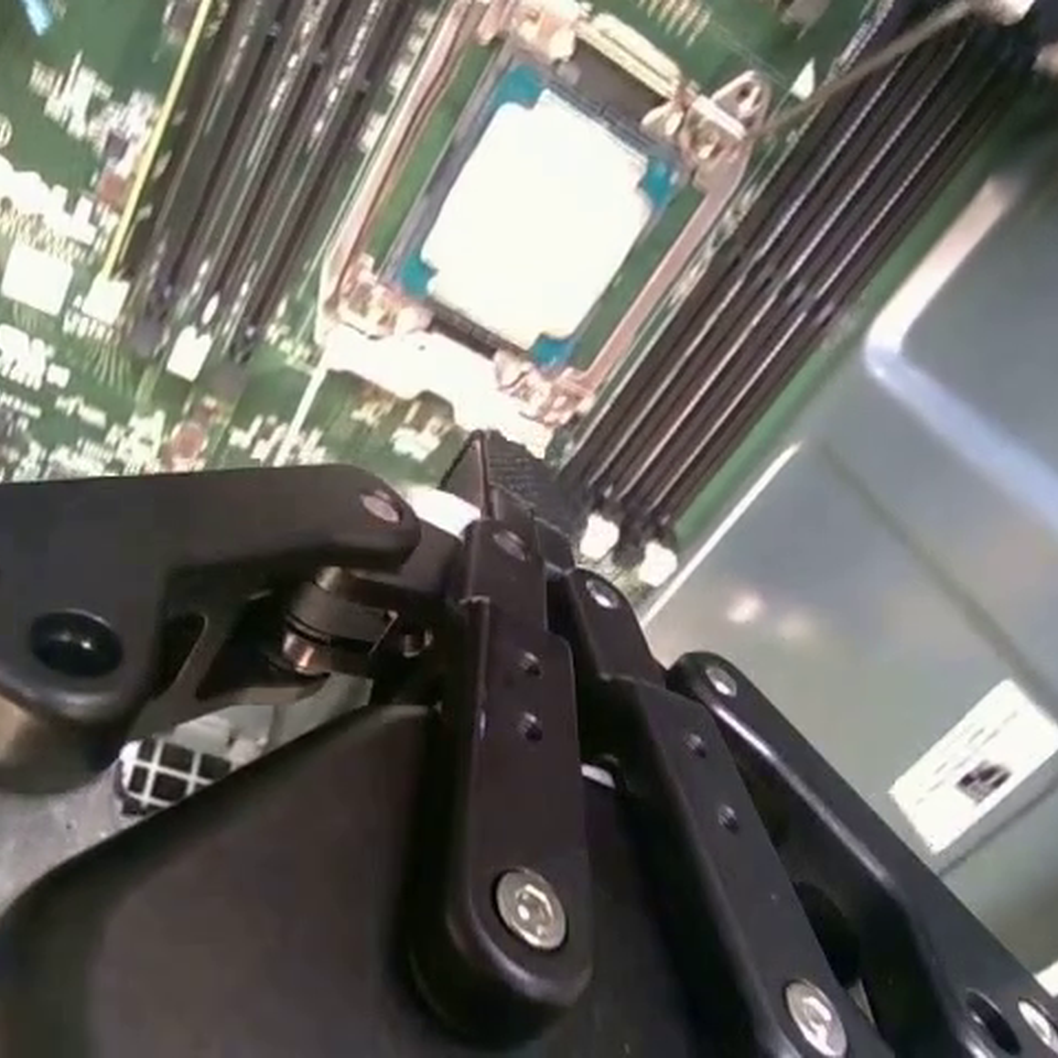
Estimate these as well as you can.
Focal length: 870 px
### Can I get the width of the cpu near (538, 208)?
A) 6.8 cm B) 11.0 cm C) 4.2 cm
C

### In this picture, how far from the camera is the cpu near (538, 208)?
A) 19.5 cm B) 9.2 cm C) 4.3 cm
A

